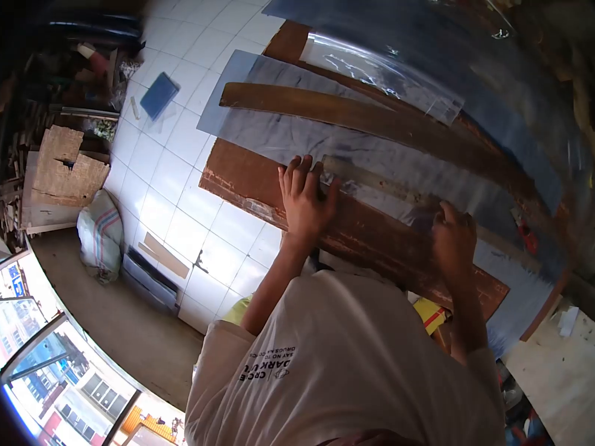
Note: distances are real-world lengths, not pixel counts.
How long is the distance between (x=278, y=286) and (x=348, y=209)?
196 millimetres

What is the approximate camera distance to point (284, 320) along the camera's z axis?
0.949 ft

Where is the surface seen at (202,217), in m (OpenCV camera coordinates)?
(-0.701, -0.041, 1.596)

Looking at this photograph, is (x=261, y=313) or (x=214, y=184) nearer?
(x=261, y=313)

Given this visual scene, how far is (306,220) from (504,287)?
23.26 inches

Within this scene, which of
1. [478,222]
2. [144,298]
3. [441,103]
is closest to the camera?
[441,103]

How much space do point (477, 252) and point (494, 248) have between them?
56 mm

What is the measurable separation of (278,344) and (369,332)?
0.108 metres

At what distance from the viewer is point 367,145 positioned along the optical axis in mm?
391

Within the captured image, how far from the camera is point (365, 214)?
431 millimetres

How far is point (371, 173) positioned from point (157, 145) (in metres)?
1.724

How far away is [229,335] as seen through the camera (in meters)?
0.322

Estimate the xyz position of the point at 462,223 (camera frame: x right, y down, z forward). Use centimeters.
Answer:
(27.9, -0.1, 32.0)

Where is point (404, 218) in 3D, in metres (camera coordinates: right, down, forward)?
(0.208, -0.010, 0.415)

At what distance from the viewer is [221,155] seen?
1.439ft

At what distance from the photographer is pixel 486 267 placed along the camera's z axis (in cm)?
41.8

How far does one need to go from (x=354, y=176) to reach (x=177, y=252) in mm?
1681

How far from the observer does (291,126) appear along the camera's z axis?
0.401 metres

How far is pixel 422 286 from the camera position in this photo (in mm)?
457

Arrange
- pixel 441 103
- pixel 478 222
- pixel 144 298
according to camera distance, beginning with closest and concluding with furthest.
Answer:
1. pixel 441 103
2. pixel 478 222
3. pixel 144 298

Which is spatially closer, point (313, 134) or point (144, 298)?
point (313, 134)

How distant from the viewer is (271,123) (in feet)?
1.333
